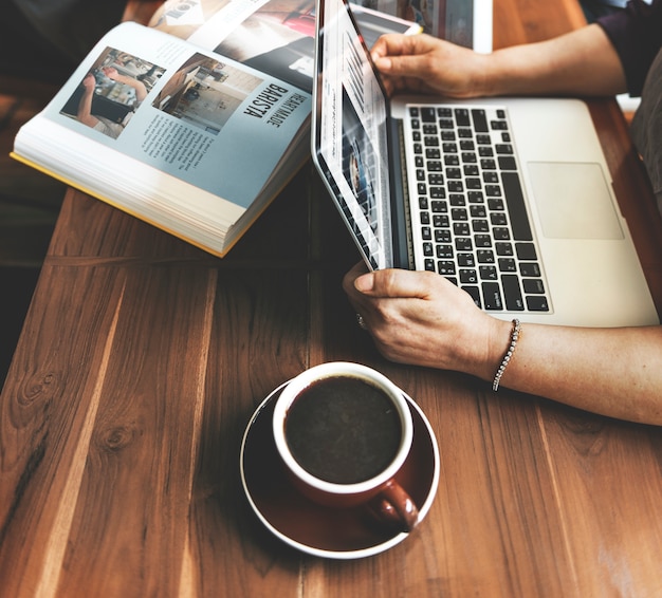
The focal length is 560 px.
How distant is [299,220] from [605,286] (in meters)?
0.39

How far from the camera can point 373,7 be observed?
924 mm

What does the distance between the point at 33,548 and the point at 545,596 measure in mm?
467

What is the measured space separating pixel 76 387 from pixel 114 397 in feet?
0.15

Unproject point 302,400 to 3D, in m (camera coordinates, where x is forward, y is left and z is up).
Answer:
(0.48, 0.02, -0.09)

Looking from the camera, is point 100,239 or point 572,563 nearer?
point 572,563

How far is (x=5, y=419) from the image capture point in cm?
59

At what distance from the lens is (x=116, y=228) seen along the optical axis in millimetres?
735

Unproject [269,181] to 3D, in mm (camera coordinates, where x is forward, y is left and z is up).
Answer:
(712, 79, 151)

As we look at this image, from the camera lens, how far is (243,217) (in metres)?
0.71

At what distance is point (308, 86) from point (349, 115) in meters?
0.20

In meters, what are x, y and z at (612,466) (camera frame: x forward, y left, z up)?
(0.56, -0.28, -0.17)

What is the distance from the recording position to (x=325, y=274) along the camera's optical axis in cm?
70

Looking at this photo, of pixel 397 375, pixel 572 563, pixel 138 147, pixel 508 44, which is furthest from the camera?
pixel 508 44

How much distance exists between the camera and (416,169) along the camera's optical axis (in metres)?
0.80

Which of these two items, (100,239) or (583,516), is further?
(100,239)

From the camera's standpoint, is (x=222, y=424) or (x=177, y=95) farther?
(x=177, y=95)

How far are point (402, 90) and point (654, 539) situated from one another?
2.30ft

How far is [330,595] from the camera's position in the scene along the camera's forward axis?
1.61ft

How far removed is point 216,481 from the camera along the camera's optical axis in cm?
54

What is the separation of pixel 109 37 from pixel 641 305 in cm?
81

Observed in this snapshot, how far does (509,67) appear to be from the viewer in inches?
34.6

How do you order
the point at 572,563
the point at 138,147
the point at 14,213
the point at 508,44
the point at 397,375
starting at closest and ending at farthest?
1. the point at 572,563
2. the point at 397,375
3. the point at 138,147
4. the point at 508,44
5. the point at 14,213
